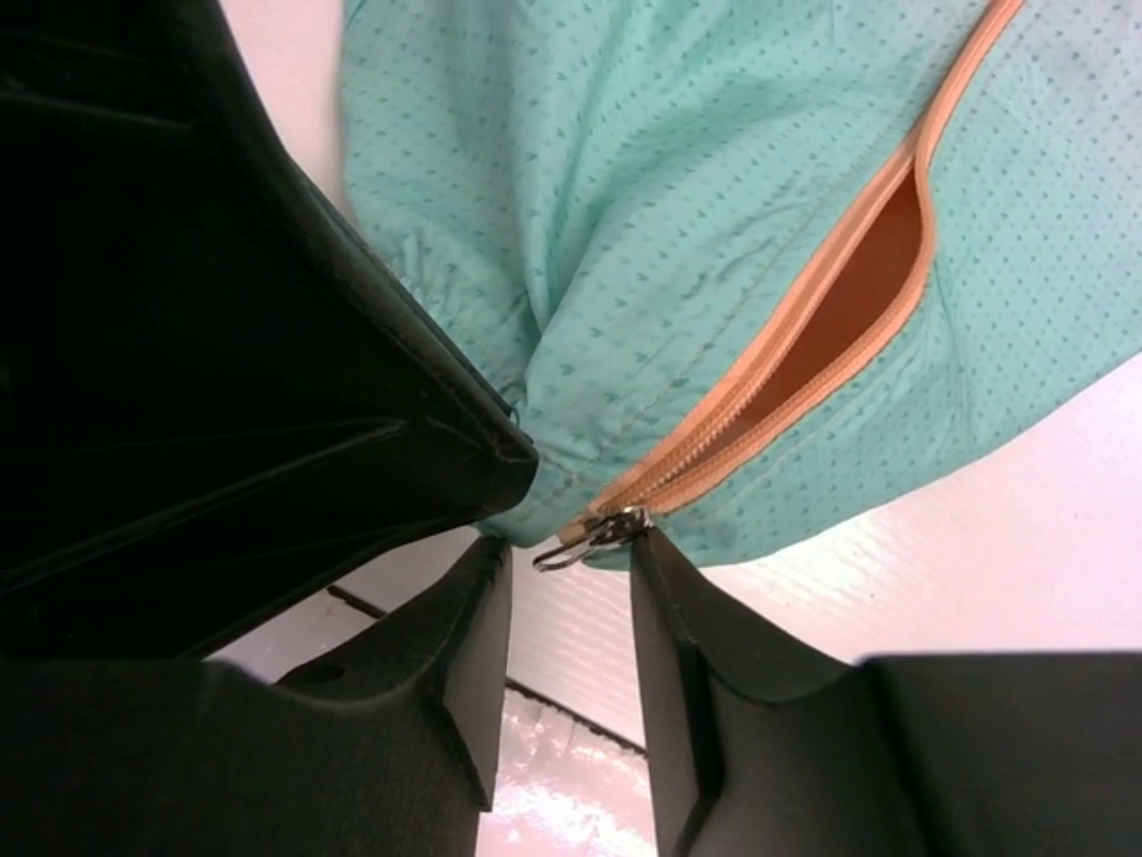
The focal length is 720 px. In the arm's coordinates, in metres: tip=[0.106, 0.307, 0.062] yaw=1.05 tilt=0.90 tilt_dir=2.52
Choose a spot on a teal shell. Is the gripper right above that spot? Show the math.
Teal shell: at (600, 183)
Spot straight below the gripper: (559, 537)
Error right in the image: about 0.015 m
Error up in the image: about 0.093 m
Image right, in the arm's axes = (cos(yaw), sin(yaw)) = (cos(1.05), sin(1.05)) = (0.498, 0.867)
Image up, in the arm's axes = (-sin(yaw), cos(yaw)) = (-0.867, 0.498)
Move = error right * image right + error up * image up = 0.015 * (0.498, 0.867) + 0.093 * (-0.867, 0.498) = (-0.073, 0.059) m
Target = tip + move = (0.106, 0.307) + (-0.073, 0.059) = (0.033, 0.366) m
Length of the move = sqrt((-0.073)^2 + 0.059^2) = 0.094 m
Lined up (within 0.02 m)? 0.094 >= 0.02, so no
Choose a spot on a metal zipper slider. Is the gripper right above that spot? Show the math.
Metal zipper slider: at (609, 531)
Spot straight below the gripper: (559, 537)
Error right in the image: about 0.011 m
Error up in the image: about 0.001 m
Image right, in the arm's axes = (cos(yaw), sin(yaw)) = (cos(1.05), sin(1.05)) = (0.498, 0.867)
Image up, in the arm's axes = (-sin(yaw), cos(yaw)) = (-0.867, 0.498)
Move = error right * image right + error up * image up = 0.011 * (0.498, 0.867) + 0.001 * (-0.867, 0.498) = (0.005, 0.010) m
Target = tip + move = (0.106, 0.307) + (0.005, 0.010) = (0.111, 0.317) m
Length of the move = sqrt(0.005^2 + 0.010^2) = 0.011 m
Lined up (within 0.02 m)? 0.011 < 0.02, so yes
